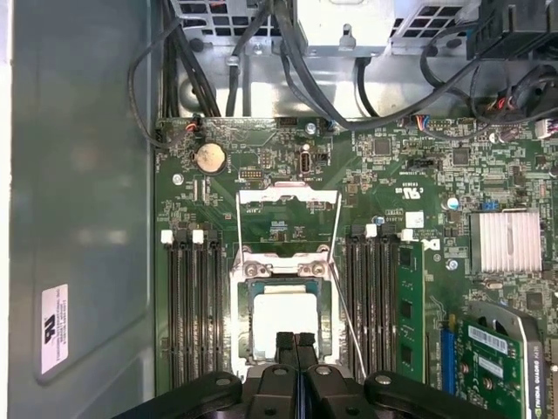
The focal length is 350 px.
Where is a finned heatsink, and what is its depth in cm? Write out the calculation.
Position in the image: (503, 239)
Edges: (472, 244), (539, 241)
Span in the image = √((539 − 472)² + (244 − 241)²) = 67 px
Real span ≈ 4.6 cm
Depth = focal length × real span ÷ span in the image = 350 × 4.6 ÷ 67 = 24.0 cm
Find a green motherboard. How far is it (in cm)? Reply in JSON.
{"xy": [384, 184], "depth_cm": 24.9}
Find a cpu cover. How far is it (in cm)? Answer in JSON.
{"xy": [281, 266], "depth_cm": 23.7}
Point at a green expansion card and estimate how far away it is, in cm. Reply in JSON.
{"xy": [498, 350], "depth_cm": 19.1}
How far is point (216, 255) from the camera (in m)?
0.240
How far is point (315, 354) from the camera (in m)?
0.133
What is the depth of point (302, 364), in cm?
12.4
